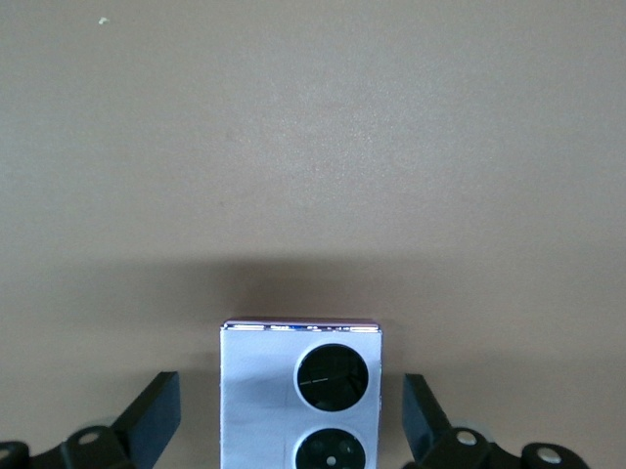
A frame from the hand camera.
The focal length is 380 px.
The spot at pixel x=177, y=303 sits 0.18m from the camera.
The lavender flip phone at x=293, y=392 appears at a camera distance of 0.17m.
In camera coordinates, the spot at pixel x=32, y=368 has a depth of 0.18m.
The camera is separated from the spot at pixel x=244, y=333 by 0.17m.
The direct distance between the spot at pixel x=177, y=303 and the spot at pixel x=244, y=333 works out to 0.04m.
